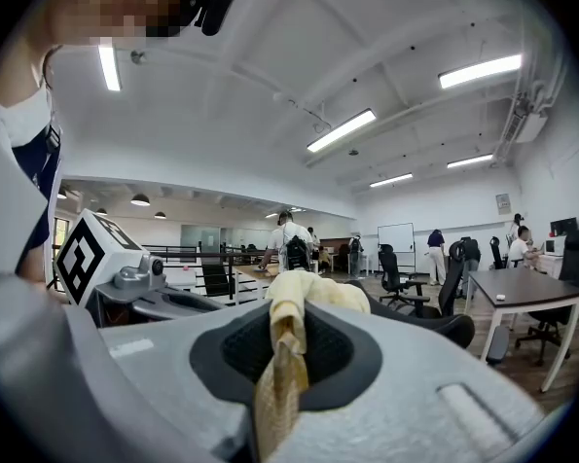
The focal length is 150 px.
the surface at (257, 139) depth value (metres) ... 3.355
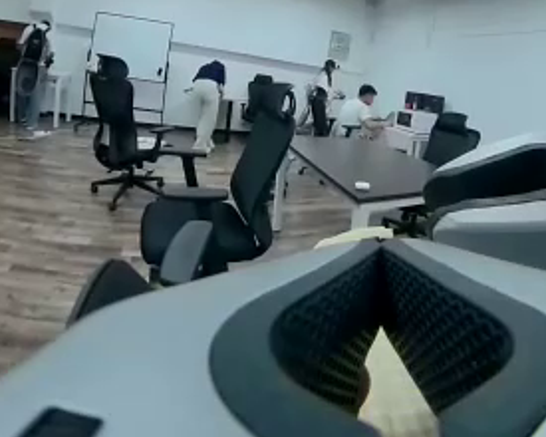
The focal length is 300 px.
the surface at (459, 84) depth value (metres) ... 3.362
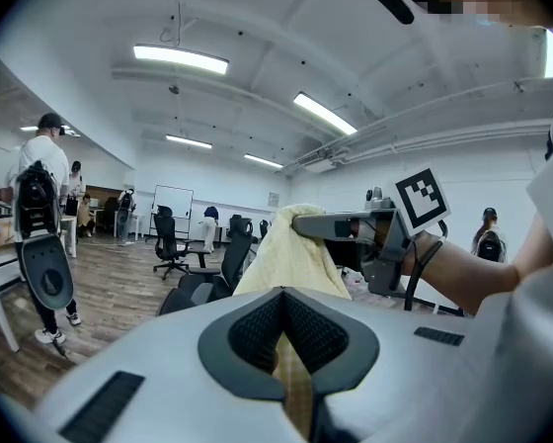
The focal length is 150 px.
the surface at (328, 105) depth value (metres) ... 2.683
